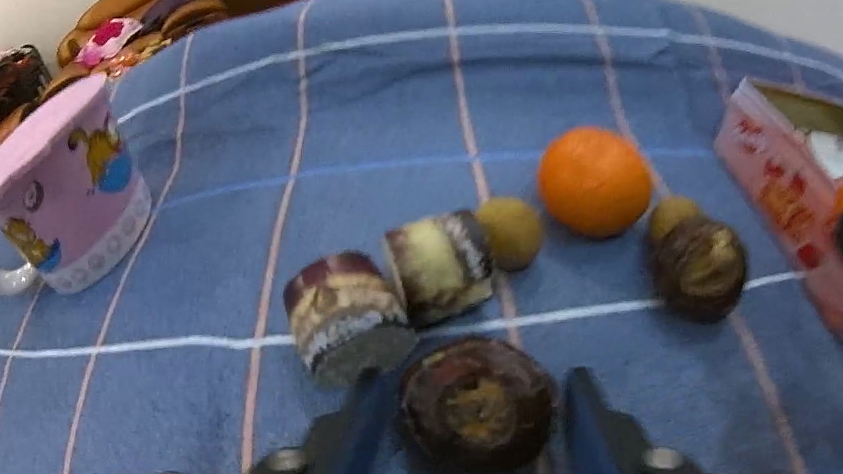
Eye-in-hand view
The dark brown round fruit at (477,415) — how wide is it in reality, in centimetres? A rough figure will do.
The dark brown round fruit at (477,415): about 4 cm.

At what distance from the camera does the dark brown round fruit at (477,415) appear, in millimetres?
The camera is 101 mm from the dark brown round fruit at (477,415).

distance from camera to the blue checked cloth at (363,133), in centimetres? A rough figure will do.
Roughly 21 cm from the viewpoint.

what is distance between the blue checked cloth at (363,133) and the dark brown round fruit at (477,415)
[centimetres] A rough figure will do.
They're about 16 cm apart.

